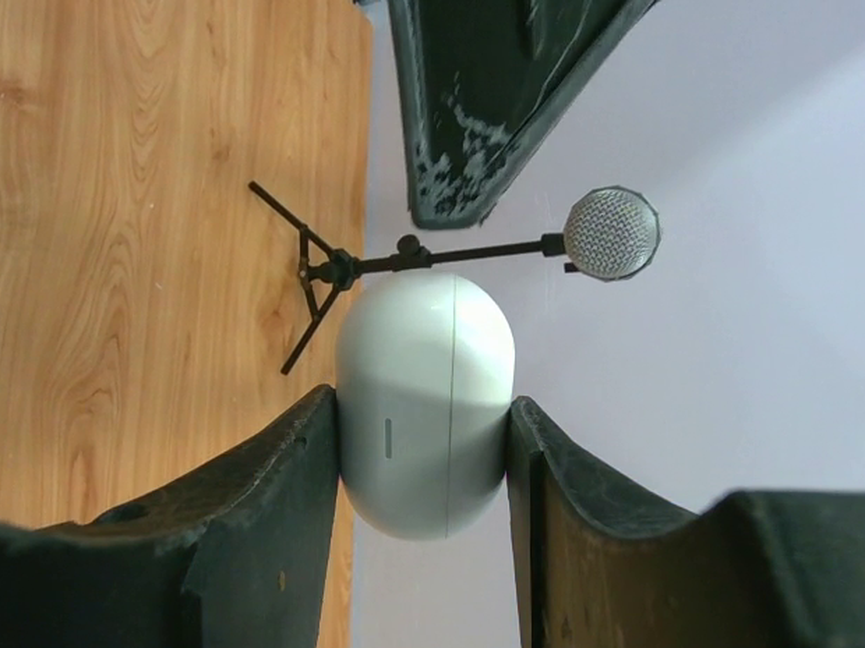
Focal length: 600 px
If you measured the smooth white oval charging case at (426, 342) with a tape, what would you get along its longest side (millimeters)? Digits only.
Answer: 59
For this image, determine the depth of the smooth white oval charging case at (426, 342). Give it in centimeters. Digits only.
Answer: 12.0
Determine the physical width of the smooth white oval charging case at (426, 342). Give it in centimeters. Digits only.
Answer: 3.7
